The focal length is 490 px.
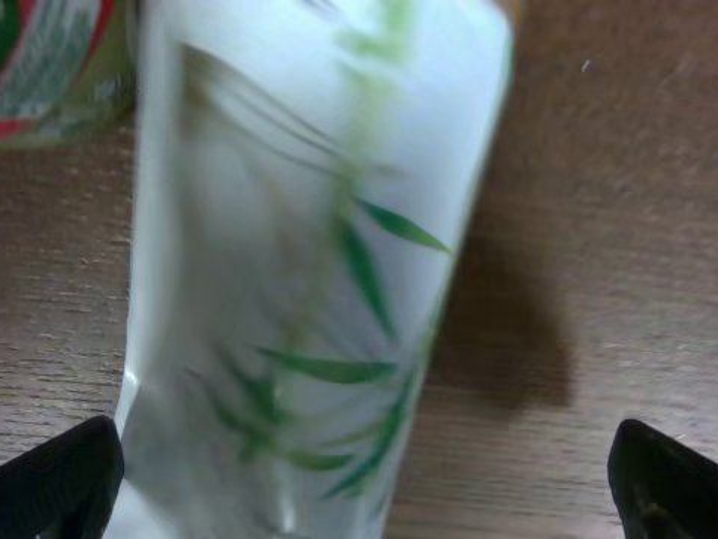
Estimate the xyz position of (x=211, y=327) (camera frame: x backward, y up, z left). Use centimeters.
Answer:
(-10.5, -1.2, 3.2)

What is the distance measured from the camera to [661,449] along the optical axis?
0.260 ft

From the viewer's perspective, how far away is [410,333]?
0.343 ft

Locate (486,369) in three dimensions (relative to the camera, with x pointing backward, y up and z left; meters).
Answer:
(-0.108, -0.022, -0.029)

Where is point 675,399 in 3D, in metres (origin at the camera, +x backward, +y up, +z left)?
(-0.108, -0.029, -0.071)

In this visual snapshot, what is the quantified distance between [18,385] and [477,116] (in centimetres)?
12.2

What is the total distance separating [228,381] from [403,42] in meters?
0.078

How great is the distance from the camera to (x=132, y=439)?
0.112 meters

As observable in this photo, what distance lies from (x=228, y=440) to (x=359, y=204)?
0.060 m

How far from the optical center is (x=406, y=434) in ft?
0.369

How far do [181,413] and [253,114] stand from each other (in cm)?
6.7

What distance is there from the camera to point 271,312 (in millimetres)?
103

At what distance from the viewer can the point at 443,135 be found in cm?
9.5

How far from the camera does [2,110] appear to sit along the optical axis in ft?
0.219

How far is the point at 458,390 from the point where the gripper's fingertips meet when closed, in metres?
0.028

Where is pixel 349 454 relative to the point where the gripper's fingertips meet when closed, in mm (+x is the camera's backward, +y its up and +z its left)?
(-15, -7, 2)

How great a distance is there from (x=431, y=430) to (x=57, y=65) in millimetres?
99

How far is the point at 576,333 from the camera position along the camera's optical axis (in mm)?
106

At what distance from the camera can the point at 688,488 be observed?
0.072 m

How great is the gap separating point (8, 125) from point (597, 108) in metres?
0.103

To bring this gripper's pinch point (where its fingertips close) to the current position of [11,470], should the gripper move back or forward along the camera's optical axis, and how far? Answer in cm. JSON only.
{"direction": "back", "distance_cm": 2.4}

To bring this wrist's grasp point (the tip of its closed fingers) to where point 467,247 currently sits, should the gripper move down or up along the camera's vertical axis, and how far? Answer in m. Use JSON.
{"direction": "up", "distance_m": 0.039}
